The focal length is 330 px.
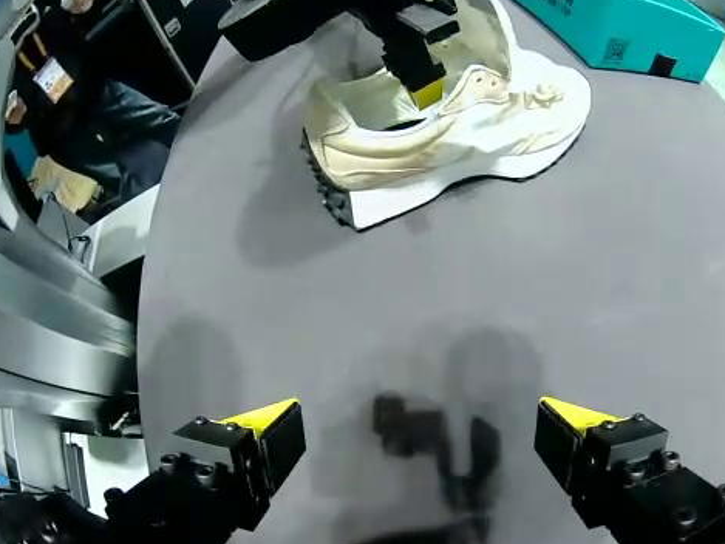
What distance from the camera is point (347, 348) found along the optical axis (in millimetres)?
241

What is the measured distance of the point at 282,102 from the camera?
0.384 metres

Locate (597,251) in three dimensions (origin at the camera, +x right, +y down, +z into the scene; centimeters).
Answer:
(19.5, -2.0, 22.3)

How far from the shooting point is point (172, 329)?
286 mm

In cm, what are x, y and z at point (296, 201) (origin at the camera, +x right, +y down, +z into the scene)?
(-6.5, -6.7, 30.7)

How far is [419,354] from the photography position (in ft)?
0.746

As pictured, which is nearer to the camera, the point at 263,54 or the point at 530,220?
the point at 263,54

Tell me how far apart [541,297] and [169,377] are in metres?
0.340

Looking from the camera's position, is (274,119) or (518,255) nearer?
(518,255)

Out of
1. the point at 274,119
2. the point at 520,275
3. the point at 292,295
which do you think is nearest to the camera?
the point at 520,275

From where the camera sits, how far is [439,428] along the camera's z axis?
0.204 meters

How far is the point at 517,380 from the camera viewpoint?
20.3 cm

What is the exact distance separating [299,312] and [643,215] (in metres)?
0.330

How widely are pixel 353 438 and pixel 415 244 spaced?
0.157 metres

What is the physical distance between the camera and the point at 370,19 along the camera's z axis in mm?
148

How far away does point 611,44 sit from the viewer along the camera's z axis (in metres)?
0.264

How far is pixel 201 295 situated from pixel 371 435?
0.202 meters
